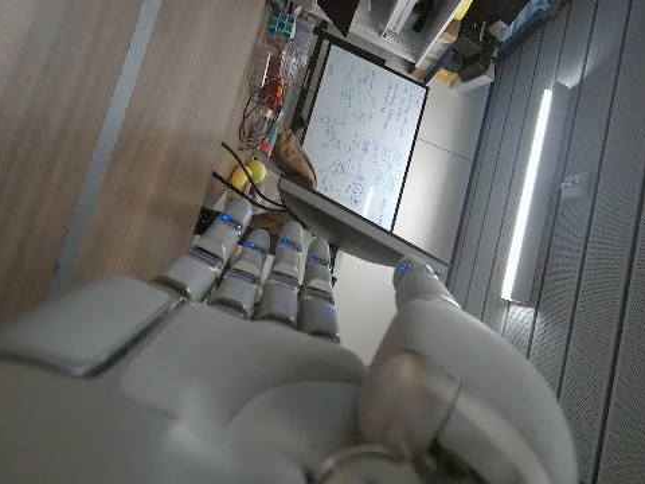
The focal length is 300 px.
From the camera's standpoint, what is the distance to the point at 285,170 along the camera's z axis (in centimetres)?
128.5

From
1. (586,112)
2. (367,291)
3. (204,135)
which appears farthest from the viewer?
(367,291)

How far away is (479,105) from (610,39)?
1.001 meters

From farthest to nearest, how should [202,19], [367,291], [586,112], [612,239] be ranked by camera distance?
[367,291] > [586,112] > [612,239] > [202,19]

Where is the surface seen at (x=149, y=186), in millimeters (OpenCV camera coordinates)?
(-155, -46, 276)

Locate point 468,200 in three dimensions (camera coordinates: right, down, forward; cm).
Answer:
(123.3, -31.7, 246.3)

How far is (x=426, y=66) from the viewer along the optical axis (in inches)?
97.41

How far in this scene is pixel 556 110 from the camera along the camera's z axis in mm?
1743

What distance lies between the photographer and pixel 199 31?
0.289 m

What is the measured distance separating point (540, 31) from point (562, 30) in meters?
0.246

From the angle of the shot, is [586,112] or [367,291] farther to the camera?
[367,291]

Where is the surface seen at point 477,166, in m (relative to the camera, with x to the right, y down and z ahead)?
(1.315, -0.590, 2.473)

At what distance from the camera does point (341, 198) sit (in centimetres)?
200.8

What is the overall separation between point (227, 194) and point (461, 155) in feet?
7.717

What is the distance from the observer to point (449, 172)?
99.22 inches

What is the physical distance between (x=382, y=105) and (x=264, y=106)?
1469 millimetres

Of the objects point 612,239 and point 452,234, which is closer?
point 612,239

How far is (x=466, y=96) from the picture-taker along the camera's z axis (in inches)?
101.51

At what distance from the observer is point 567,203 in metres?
1.571

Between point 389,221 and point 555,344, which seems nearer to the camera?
point 555,344

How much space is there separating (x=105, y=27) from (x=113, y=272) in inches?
6.43

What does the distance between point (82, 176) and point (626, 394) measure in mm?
1702

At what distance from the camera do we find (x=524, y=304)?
163.2cm
